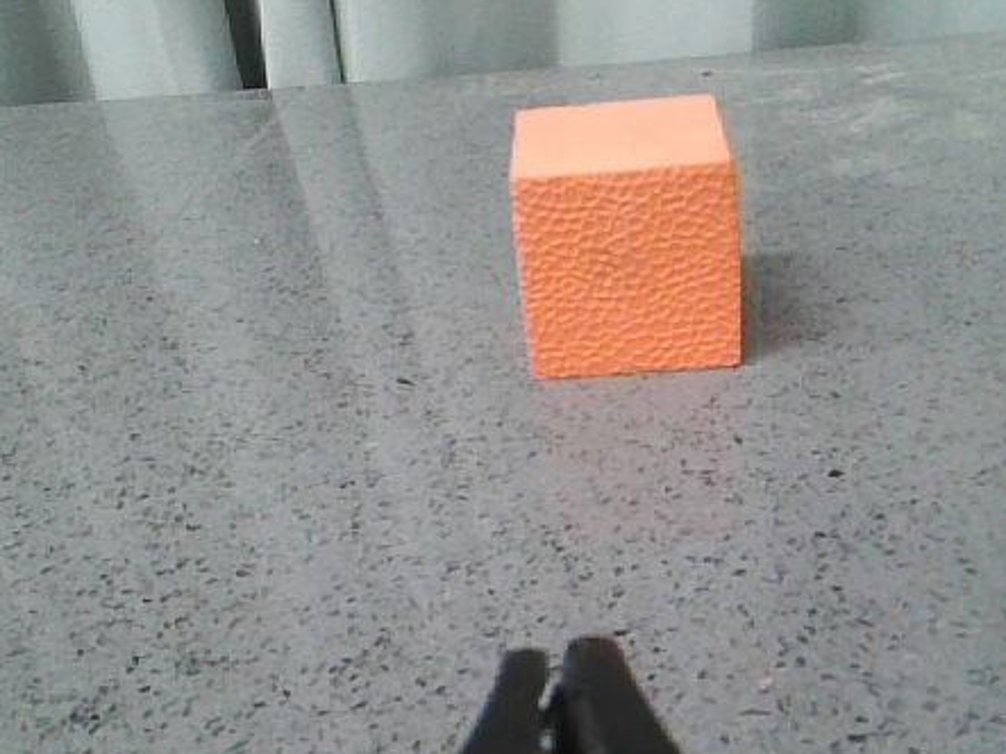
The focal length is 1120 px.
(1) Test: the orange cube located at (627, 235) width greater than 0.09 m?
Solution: no
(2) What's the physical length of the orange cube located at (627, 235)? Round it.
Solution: 0.08 m
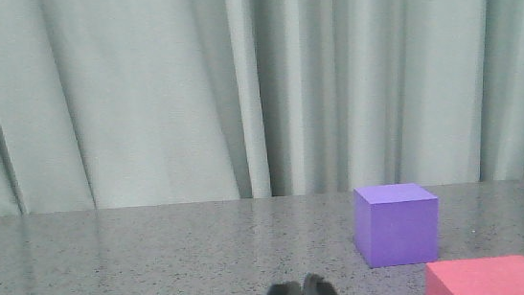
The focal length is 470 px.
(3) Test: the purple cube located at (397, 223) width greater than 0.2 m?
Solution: no
